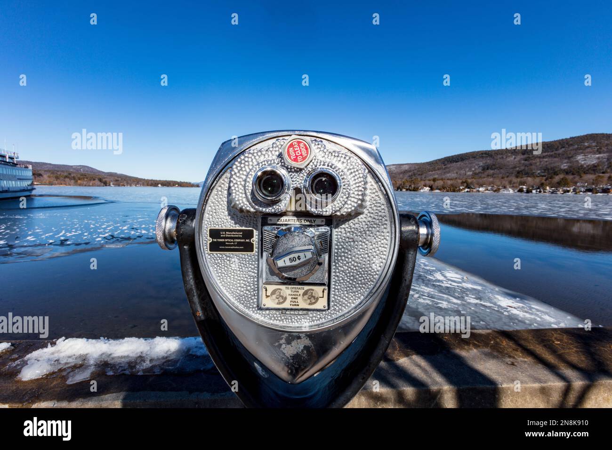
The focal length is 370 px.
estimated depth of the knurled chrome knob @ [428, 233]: 49.2 cm
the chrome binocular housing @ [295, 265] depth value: 41.7 cm
